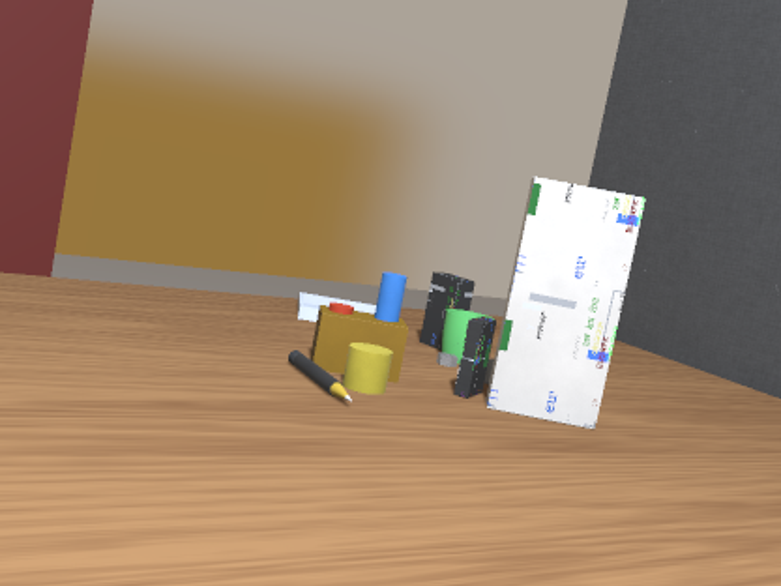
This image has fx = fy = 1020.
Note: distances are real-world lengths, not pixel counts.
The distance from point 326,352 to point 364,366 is 7 centimetres.
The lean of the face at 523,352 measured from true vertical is 0 deg.
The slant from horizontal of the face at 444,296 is 90 deg.
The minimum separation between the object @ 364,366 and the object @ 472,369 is 7 centimetres.
